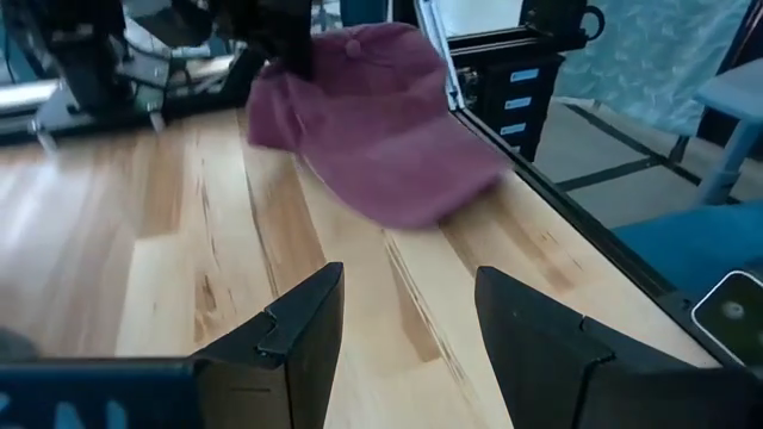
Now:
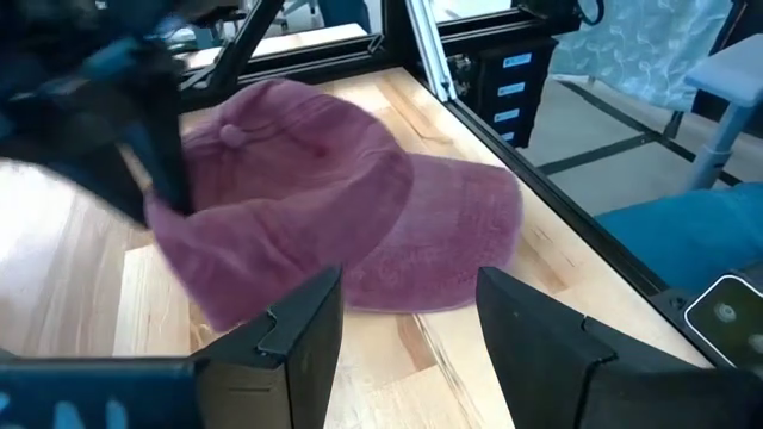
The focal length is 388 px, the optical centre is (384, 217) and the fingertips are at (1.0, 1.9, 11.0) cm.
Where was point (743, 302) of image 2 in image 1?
[751, 299]
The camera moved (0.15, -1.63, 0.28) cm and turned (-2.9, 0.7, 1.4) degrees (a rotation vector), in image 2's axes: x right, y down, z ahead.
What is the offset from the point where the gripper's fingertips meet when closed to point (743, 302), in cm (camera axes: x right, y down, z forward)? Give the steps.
Same point in image 1: (751, 299)
Lens distortion: small
Without the rotation = (751, 299) rotated by (2.9, -0.7, -1.4) degrees = (741, 269)
Parallax in y = 269 − 302 = -33 px
Pixels from centre = 269 − 217 = 52 px
Depth = (focal length × move down − pixels from centre × move ahead) ÷ parallax = (388 × (-1.63) − 52 × 0.28) ÷ (-33) = (-632.44 − 14.56) ÷ (-33) = -647 ÷ (-33) = 19.6 cm
Right of the camera ≈ 18.4 cm
Down from the camera ≈ 4.3 cm
Offset = (right, down, depth) − fingertips = (18.4, 4.3, 19.6) − (1.0, 1.9, 11.0) = (17.4, 2.4, 8.6) cm
Between the fingers? no
